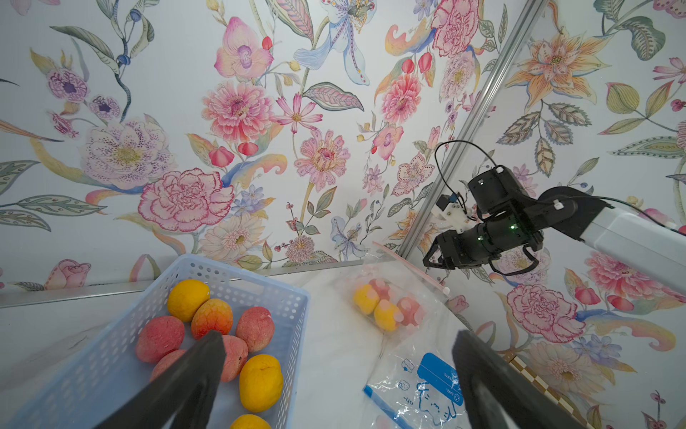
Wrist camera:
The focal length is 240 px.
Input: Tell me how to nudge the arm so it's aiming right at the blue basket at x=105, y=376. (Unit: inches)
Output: 12.0 in to the left; 9.3 in down
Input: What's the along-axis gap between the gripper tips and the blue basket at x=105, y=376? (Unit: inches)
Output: 4.9 in
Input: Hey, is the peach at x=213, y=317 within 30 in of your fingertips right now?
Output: yes
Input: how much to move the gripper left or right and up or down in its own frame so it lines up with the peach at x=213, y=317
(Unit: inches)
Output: 8.1 in to the left; 9.3 in down
